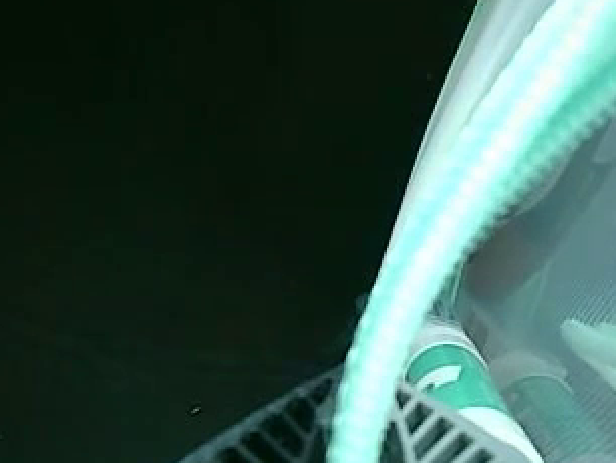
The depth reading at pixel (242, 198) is 241 mm.
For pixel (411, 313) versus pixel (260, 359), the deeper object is pixel (260, 359).
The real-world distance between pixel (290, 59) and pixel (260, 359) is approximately 78 mm.
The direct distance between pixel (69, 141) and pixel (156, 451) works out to 84 mm.
